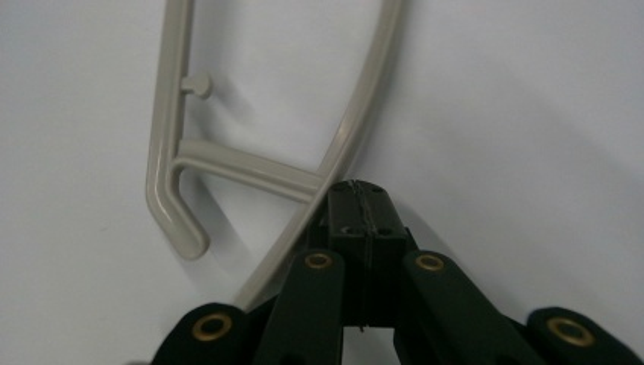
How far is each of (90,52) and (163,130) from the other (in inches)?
2.76

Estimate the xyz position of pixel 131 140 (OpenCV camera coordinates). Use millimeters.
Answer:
(-92, -20, 158)

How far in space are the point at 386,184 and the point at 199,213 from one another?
8.8 cm

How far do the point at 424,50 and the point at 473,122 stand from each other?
3.7 cm

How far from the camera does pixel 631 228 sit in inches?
4.59

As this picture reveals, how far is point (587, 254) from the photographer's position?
120 mm

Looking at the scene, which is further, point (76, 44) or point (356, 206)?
point (76, 44)

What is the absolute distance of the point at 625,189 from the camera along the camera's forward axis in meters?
0.12

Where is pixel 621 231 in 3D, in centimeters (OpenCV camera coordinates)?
(10.7, 1.8, 11.7)

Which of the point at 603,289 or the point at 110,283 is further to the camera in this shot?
the point at 110,283

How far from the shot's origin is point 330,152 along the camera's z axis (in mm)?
130

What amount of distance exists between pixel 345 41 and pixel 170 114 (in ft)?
0.27

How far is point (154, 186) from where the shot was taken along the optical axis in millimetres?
143

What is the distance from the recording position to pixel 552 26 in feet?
0.43

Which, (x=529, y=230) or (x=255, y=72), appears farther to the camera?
(x=255, y=72)

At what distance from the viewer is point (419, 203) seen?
0.14 m

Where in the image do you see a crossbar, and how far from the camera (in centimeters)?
(251, 169), 13.6 centimeters

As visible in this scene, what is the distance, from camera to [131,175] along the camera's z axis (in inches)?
6.21
